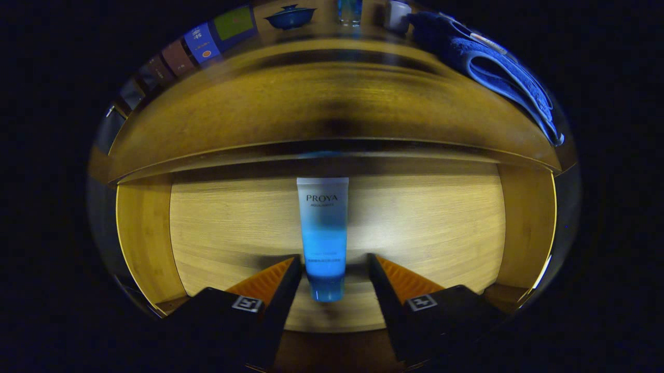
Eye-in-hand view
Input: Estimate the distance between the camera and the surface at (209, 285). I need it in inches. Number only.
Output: 5.0
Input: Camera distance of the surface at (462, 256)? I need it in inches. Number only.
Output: 5.1
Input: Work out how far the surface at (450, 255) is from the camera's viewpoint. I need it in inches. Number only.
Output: 5.1
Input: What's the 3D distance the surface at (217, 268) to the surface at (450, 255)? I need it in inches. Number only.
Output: 9.4
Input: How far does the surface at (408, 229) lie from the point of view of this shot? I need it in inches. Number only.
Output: 5.1
